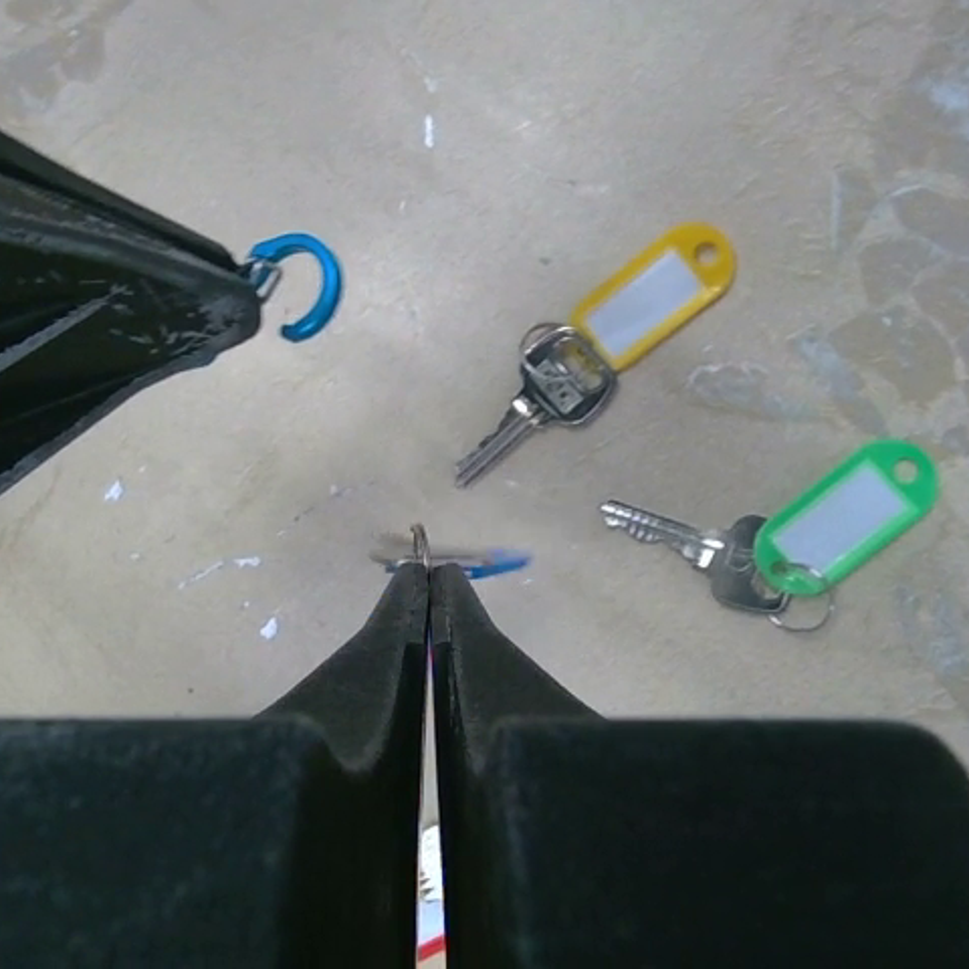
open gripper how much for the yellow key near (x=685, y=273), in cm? 2.2
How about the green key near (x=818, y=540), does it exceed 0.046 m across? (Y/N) N
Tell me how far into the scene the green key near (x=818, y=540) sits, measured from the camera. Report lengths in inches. 7.9
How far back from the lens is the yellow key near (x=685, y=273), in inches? 8.3
